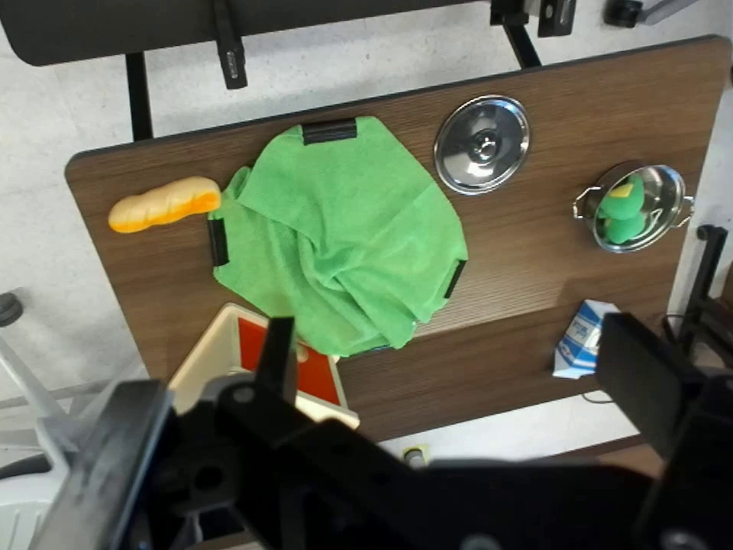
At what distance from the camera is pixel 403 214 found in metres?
0.556

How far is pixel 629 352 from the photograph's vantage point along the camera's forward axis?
14.7 centimetres

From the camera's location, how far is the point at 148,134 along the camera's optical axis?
3.002ft

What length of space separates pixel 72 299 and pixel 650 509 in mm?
1486

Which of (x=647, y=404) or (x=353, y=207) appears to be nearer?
(x=647, y=404)

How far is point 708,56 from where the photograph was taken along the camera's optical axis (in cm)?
53.6

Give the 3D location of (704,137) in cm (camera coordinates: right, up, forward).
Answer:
(34.6, 14.1, 58.3)

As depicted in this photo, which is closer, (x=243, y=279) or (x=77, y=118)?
(x=243, y=279)

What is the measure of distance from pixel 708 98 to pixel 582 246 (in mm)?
185

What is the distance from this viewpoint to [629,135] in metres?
0.565

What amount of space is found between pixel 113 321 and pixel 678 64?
52.27 inches

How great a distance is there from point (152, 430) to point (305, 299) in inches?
18.47

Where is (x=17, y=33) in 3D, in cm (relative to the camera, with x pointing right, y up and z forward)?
(-26.0, 18.1, 41.4)

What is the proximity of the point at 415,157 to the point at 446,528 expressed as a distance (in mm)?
486

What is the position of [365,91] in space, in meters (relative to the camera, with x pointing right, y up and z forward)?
(-0.003, 0.404, 1.233)

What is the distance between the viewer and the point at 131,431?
0.322 ft

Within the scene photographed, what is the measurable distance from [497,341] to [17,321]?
121.5 centimetres

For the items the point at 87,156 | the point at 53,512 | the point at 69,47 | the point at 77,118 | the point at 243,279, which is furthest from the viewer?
the point at 77,118

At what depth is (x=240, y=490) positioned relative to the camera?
0.112 meters

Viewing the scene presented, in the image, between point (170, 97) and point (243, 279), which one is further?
point (170, 97)

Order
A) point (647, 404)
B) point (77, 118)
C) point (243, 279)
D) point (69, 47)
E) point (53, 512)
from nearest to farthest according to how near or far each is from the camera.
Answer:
1. point (53, 512)
2. point (647, 404)
3. point (69, 47)
4. point (243, 279)
5. point (77, 118)

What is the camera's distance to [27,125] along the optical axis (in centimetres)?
112.4

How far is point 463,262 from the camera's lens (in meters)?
0.602
